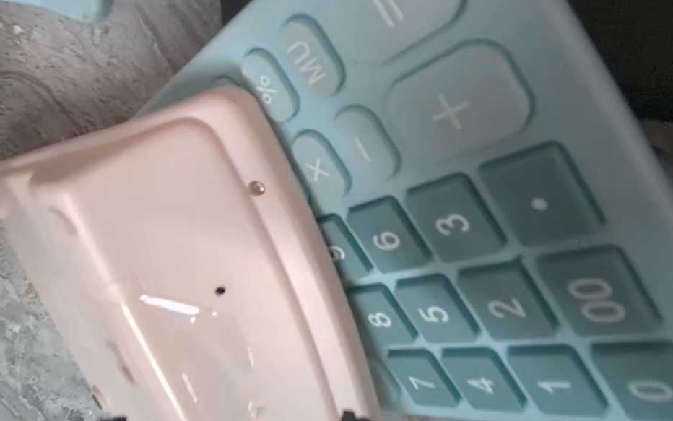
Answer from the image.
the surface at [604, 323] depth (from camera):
11.0 centimeters
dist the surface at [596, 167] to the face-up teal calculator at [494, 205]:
1.8 centimeters
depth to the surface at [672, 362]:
11.0 centimeters
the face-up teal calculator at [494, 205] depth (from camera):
10.4 centimeters
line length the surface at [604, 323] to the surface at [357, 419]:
5.2 centimeters
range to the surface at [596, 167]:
9.5 centimeters
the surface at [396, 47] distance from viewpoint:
9.5 centimeters
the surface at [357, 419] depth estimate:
9.6 centimeters
